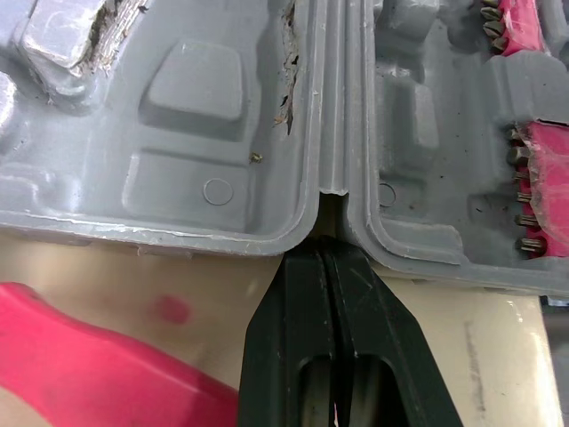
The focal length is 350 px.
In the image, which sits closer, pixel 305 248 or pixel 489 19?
pixel 305 248

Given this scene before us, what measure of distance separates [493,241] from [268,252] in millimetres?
78

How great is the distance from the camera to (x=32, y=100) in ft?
0.30

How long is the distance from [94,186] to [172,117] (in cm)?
2.8

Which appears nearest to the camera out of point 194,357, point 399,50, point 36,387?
point 36,387

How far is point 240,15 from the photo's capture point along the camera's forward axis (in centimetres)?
11.3

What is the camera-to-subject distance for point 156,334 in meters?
0.09

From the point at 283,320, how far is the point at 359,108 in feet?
0.20

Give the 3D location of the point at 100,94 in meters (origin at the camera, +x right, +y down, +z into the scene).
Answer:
(-0.052, -0.033, 0.096)

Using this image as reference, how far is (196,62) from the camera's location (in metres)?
0.10

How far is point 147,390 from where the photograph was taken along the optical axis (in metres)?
0.07

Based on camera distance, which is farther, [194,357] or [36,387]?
[194,357]

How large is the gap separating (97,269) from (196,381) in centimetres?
3.9

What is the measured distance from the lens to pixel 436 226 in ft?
0.31

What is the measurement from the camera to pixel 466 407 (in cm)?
10.2

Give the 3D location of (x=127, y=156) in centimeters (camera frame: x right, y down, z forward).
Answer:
(-4.4, -1.6, 9.7)

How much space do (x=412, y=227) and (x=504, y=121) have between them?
2.64 inches

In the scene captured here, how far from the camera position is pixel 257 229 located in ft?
0.31

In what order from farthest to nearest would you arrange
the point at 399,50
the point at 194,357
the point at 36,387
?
the point at 399,50
the point at 194,357
the point at 36,387

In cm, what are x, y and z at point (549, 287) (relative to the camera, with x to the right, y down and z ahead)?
(7.2, 2.0, 9.6)

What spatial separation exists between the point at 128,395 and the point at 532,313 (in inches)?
4.85

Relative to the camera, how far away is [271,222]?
0.09 m

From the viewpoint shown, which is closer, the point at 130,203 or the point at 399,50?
the point at 130,203
